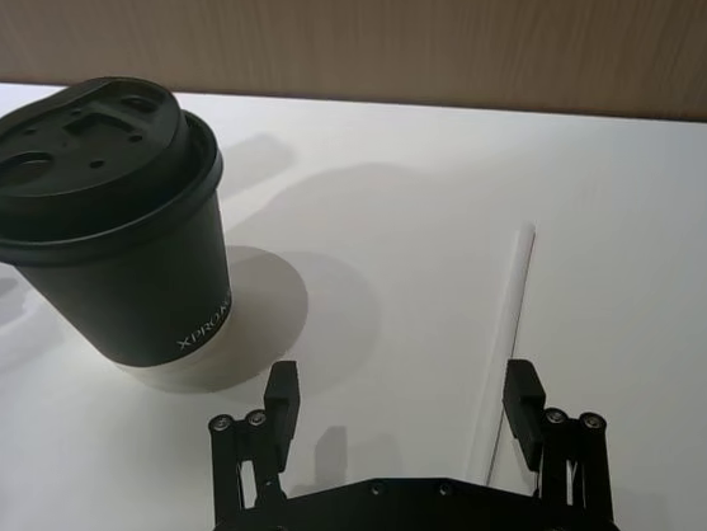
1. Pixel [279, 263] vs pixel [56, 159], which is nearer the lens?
The closer one is pixel [56, 159].
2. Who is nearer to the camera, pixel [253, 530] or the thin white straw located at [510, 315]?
Pixel [253, 530] is the nearer one.
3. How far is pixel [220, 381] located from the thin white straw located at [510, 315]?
Best guess: 6 inches.
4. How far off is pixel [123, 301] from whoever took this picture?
Roughly 7 inches from the viewpoint.
